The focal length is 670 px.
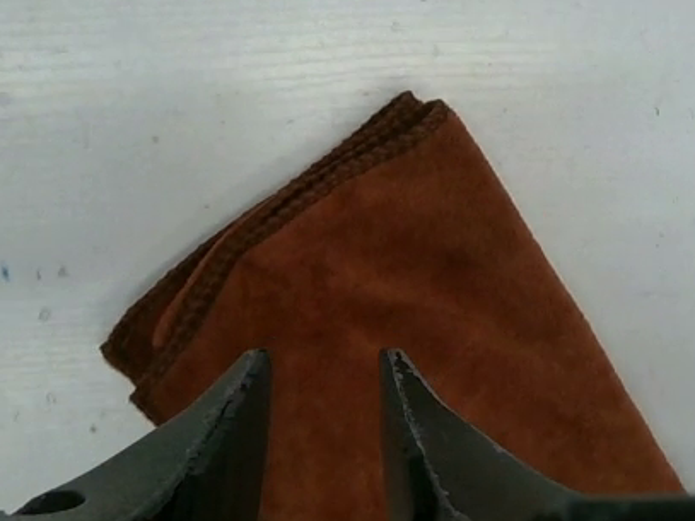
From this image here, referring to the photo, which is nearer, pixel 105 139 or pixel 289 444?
pixel 105 139

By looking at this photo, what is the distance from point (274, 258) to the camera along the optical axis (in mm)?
233

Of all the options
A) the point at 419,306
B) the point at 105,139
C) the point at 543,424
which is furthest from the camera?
the point at 543,424

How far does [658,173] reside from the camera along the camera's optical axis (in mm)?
257

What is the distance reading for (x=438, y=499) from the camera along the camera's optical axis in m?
0.072

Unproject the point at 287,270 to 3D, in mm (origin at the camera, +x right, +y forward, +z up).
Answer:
(-21, 235, -4)

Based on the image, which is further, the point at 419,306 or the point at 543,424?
the point at 543,424

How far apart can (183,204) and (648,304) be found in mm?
187

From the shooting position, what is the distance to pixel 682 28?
246 millimetres

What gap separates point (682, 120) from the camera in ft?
0.834

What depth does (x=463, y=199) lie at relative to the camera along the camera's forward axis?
238 mm

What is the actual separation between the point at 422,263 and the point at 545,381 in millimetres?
72

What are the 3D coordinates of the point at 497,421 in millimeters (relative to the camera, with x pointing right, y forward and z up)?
(60, 265, -64)

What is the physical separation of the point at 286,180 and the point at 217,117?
0.031m

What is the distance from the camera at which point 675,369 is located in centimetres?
27.8

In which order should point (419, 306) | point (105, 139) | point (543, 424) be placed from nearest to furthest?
point (105, 139) < point (419, 306) < point (543, 424)

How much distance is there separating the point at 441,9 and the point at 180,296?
5.30 inches

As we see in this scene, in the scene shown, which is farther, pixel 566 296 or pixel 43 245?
pixel 566 296

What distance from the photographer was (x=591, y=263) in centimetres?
26.0

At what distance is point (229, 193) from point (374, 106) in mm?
59

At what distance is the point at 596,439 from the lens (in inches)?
10.73

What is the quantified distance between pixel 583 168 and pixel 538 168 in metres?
0.018

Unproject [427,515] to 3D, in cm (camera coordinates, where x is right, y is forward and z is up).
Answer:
(0.8, 6.5, -2.5)
